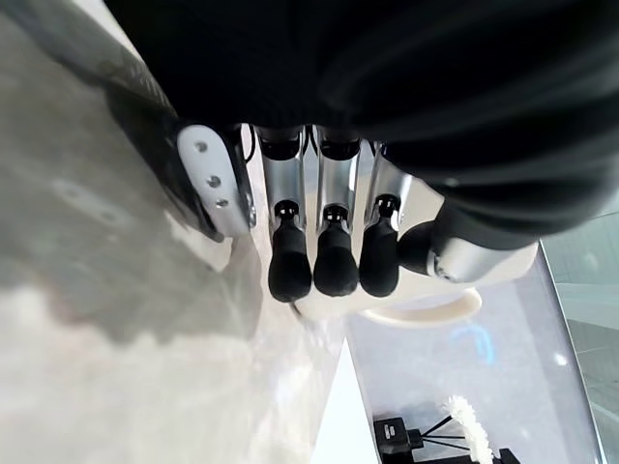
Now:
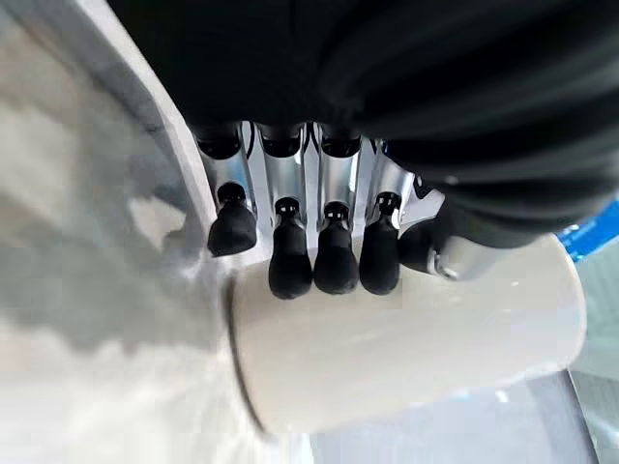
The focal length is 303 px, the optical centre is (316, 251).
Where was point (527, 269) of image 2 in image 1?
hidden
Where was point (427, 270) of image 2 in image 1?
on the gripper
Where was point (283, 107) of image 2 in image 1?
on the gripper
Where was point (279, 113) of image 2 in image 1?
on the gripper
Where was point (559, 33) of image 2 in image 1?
on the gripper
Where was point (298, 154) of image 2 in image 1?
on the gripper
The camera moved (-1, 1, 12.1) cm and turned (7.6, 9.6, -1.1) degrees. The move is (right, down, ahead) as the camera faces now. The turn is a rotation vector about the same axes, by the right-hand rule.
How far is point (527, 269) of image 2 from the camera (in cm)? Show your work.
Match in image 1: hidden, so can't triangulate
Depth by eye ≈ 13.9 cm
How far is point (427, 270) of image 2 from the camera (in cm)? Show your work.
Match in image 1: it moves with the camera, so can't triangulate
Depth by eye ≈ 11.3 cm
